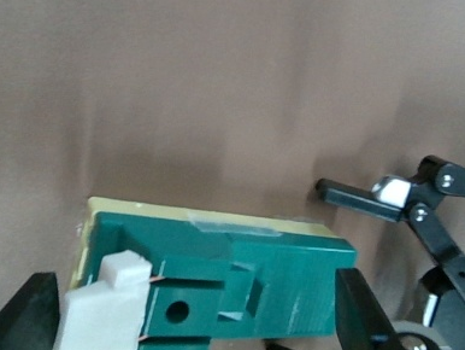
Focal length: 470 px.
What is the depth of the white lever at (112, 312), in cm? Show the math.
Physical span ≈ 2.6 cm
Opposite edges: (65, 302), (144, 320)
Span in the image = √((144 - 65)² + (320 - 302)²) = 81 px
Depth = focal length × physical span / span in the image = 470 × 2.6 / 81 = 15.1 cm
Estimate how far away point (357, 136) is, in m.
0.24
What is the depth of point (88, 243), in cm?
17.6
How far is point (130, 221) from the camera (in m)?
0.18
